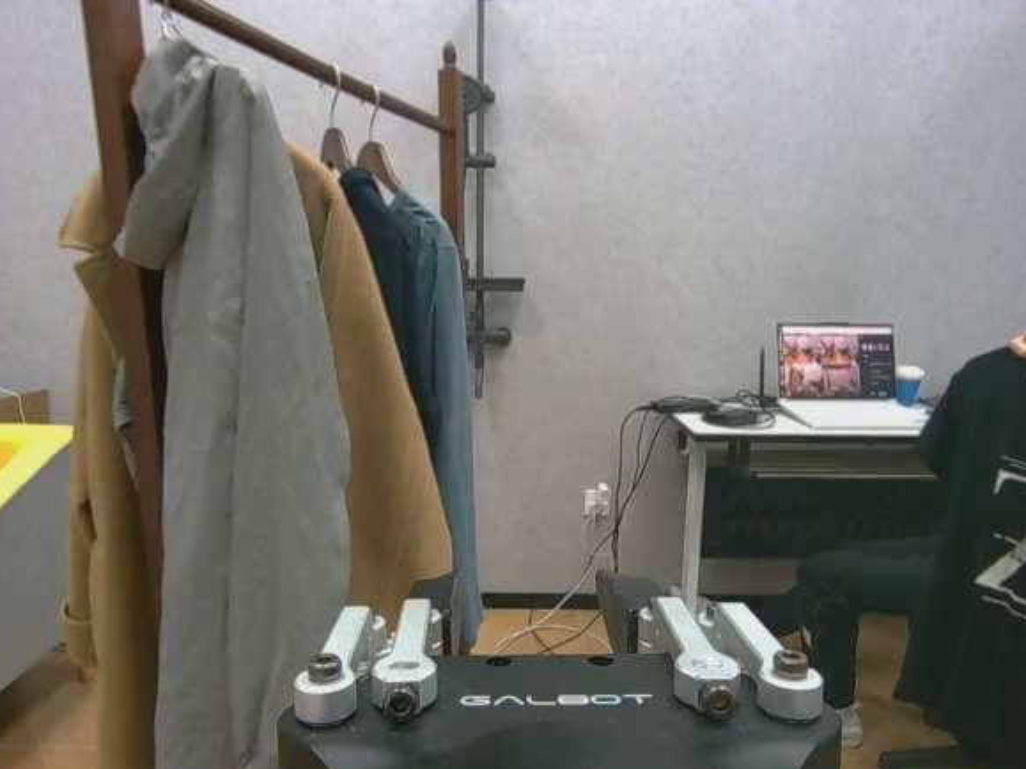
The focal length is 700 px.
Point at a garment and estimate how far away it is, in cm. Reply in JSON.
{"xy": [256, 438], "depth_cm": 55.3}
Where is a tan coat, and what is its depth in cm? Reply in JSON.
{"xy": [397, 527], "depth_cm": 67.0}
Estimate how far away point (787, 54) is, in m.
2.048
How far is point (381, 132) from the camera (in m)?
2.060
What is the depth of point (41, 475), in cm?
167.6
